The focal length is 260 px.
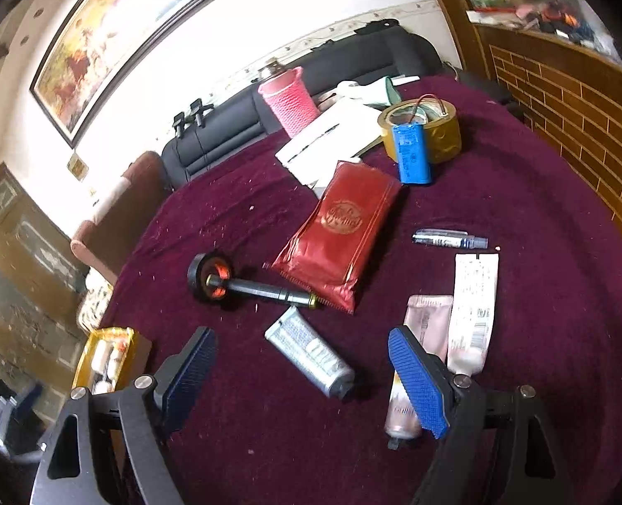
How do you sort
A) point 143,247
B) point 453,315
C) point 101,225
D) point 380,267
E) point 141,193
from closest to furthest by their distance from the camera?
point 453,315 → point 380,267 → point 143,247 → point 101,225 → point 141,193

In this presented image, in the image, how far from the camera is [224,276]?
0.281 meters

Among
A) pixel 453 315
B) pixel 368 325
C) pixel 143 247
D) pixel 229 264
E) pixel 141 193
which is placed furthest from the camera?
pixel 141 193

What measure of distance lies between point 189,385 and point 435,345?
14.5 centimetres

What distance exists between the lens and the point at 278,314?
0.238 m

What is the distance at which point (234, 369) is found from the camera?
216 mm

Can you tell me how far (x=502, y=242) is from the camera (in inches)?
6.67

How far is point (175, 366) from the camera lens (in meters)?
0.072

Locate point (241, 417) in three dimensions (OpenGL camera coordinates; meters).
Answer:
(-0.058, -0.141, -0.179)

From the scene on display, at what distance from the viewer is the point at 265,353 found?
214mm

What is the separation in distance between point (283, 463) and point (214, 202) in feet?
1.568

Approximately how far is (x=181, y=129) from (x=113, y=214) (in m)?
0.698

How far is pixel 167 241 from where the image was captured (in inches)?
19.70

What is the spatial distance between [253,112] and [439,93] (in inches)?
45.22

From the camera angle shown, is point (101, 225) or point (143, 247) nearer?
point (143, 247)

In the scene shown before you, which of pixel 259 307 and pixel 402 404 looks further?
pixel 259 307

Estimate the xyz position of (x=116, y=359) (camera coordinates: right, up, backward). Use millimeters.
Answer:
(-301, -165, -283)

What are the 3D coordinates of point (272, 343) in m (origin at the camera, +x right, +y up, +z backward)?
(-0.034, -0.082, -0.218)

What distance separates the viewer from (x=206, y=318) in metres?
0.280

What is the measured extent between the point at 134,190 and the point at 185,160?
1.332 feet

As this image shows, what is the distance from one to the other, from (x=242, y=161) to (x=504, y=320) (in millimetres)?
595

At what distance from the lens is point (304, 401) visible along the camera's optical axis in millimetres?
169

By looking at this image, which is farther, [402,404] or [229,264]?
[229,264]
